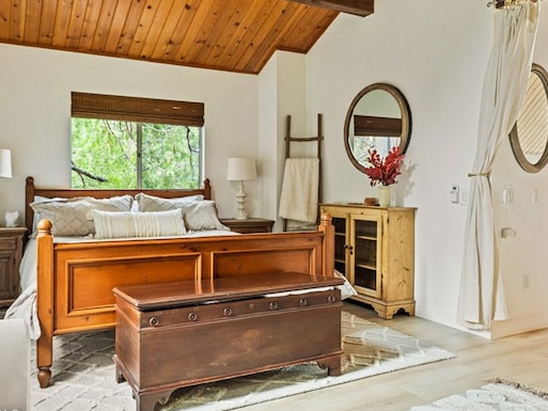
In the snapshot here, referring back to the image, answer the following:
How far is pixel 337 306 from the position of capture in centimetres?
294

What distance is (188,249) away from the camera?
122 inches

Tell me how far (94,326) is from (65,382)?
0.36m

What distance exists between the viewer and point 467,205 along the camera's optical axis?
12.7ft

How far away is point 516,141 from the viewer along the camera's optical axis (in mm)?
3824

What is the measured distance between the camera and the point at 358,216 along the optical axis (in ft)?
15.2

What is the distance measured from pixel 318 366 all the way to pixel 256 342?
0.61 m

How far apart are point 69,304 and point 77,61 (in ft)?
11.0

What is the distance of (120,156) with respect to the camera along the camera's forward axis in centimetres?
546

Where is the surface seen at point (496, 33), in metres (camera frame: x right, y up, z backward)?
(1.72, 1.33, -3.62)

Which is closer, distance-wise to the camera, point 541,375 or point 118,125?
point 541,375

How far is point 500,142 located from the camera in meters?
3.59

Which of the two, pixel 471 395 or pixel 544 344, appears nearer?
pixel 471 395

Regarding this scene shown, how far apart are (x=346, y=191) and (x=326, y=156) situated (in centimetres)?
61

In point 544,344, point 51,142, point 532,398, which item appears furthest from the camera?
point 51,142

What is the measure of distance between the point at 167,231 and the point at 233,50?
8.47 ft

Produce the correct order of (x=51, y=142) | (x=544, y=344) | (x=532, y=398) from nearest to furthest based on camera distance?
(x=532, y=398) < (x=544, y=344) < (x=51, y=142)

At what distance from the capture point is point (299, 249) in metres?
3.47

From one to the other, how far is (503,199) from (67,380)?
3.44m

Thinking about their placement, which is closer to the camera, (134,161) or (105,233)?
(105,233)

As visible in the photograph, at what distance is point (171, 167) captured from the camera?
5763mm

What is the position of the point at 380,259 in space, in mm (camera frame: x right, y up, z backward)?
(989, -504, -4349)

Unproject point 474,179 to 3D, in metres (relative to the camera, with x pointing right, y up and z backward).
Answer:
(1.59, 0.20, -3.71)
